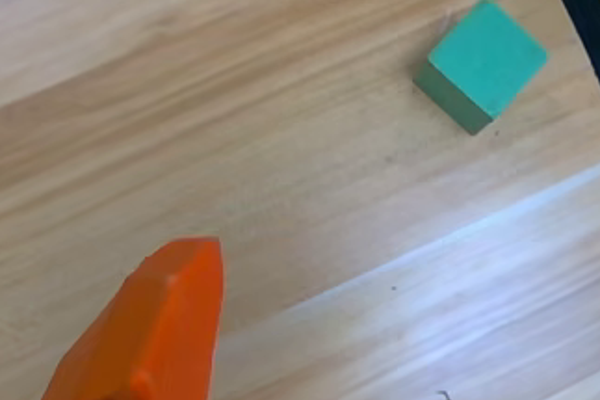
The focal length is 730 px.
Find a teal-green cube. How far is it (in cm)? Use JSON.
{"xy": [485, 58], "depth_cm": 31.8}
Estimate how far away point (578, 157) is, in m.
0.361
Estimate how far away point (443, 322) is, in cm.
34.8
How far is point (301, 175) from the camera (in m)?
0.346
